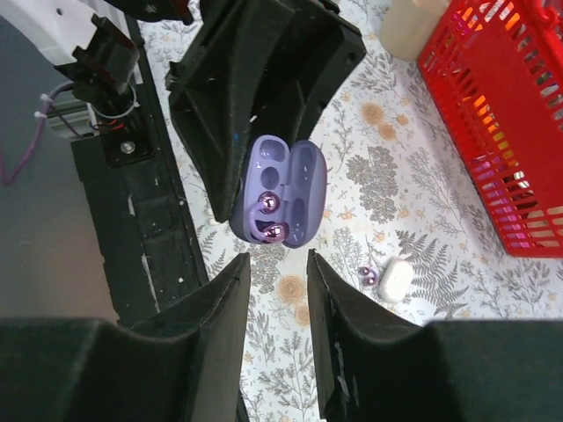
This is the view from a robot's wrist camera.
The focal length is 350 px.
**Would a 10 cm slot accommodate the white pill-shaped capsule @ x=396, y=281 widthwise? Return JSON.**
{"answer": true}

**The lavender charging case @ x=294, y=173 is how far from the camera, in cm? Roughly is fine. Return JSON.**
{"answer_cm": 21}

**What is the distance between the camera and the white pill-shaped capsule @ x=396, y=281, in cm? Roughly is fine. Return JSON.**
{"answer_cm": 51}

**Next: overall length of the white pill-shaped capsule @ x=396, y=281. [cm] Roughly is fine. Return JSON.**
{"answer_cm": 7}

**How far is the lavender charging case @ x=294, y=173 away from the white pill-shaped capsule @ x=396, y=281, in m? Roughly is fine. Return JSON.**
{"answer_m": 0.36}

